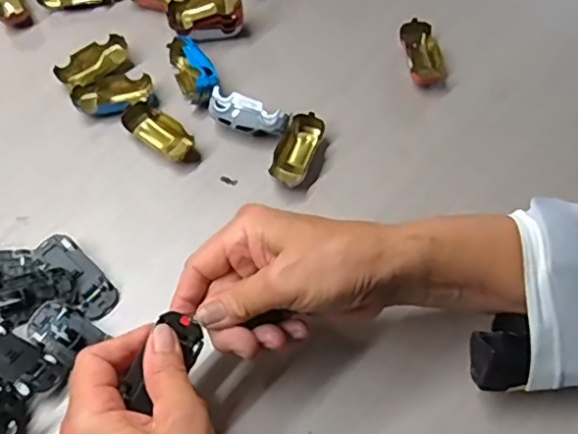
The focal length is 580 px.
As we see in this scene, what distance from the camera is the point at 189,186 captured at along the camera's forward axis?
450 mm

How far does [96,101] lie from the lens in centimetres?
48.0

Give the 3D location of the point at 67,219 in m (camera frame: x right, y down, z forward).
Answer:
(-0.166, 0.002, 0.436)

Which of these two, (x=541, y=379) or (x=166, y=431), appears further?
(x=541, y=379)

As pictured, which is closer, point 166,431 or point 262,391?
point 166,431

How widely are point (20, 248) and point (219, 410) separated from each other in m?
0.181

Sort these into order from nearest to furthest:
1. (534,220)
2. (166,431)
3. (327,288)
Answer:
(166,431) < (327,288) < (534,220)

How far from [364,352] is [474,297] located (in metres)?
0.083

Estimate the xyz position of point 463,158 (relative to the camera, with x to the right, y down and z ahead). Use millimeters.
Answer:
(144, -48, 478)

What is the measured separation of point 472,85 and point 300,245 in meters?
0.258

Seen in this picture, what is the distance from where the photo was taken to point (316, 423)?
14.24 inches

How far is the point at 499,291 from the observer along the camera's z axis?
0.329 meters

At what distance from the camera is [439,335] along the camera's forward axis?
0.371m

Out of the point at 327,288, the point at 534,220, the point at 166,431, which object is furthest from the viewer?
the point at 534,220

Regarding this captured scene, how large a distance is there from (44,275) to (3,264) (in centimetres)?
3.4

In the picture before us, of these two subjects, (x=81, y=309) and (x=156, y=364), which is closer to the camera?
(x=156, y=364)

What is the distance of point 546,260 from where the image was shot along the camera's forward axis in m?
0.321

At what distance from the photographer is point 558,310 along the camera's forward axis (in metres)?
0.323

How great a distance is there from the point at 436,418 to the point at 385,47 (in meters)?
0.309

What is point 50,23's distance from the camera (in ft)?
1.757

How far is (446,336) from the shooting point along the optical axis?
370mm

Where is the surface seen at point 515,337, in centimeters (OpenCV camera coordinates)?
(13.0, 6.9, 33.1)

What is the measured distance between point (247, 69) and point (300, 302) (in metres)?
0.264
